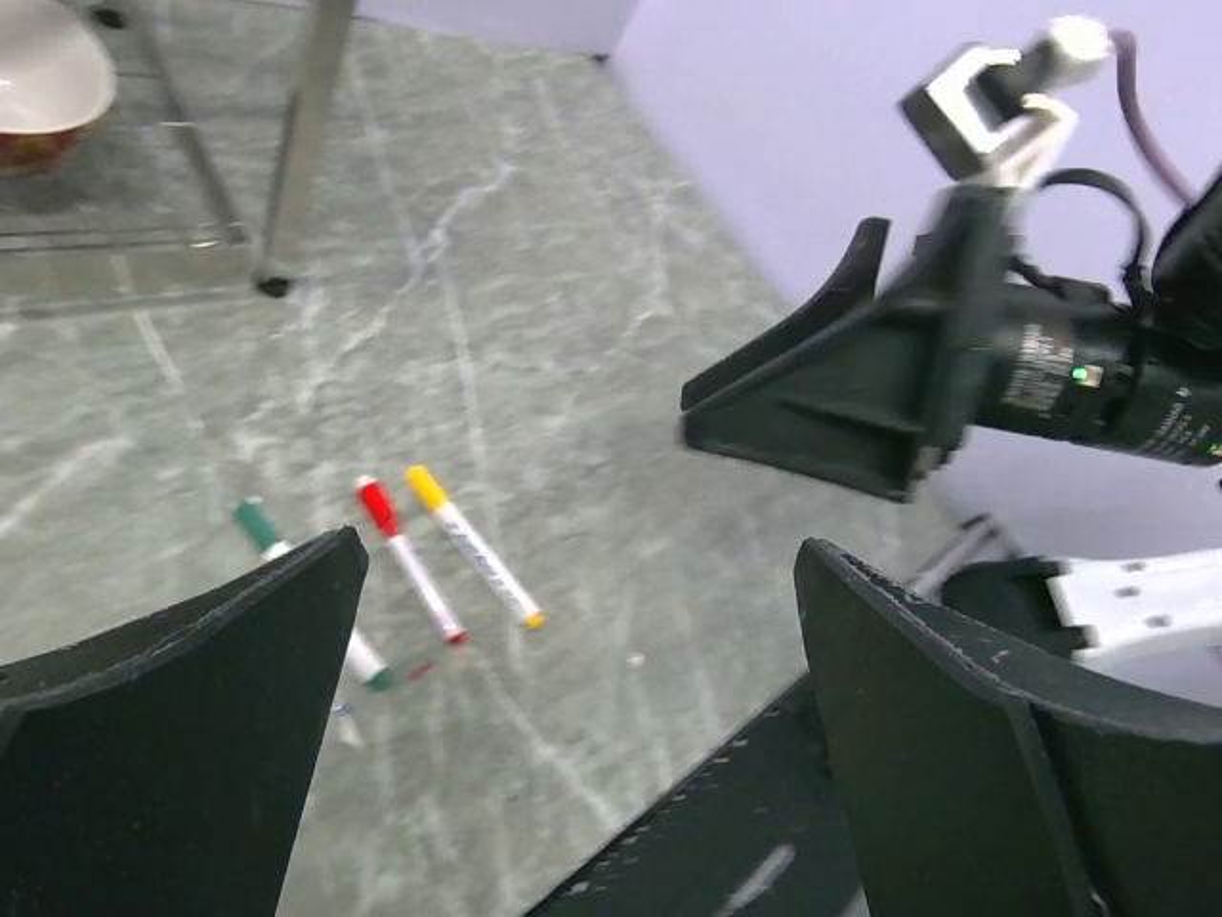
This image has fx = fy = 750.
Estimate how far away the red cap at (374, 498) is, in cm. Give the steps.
True size ≈ 3.7 cm
Edges: (363, 478), (394, 533)
Size in the image = sqrt((394 - 363)^2 + (533 - 478)^2) = 63 px
Distance from the camera = focal length * true size / size in the image = 750 * 3.7 / 63 = 44.0 cm
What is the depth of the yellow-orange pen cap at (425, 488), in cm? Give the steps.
True size ≈ 3.1 cm
Edges: (410, 467), (440, 507)
Size in the image = sqrt((440 - 410)^2 + (507 - 467)^2) = 50 px
Distance from the camera = focal length * true size / size in the image = 750 * 3.1 / 50 = 46.5 cm
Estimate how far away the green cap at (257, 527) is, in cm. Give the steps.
True size ≈ 3.0 cm
Edges: (239, 503), (271, 546)
Size in the image = sqrt((271 - 239)^2 + (546 - 503)^2) = 54 px
Distance from the camera = focal length * true size / size in the image = 750 * 3.0 / 54 = 41.7 cm
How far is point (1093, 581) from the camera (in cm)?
45.2
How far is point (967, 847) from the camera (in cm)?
7.8
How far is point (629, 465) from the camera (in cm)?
56.3
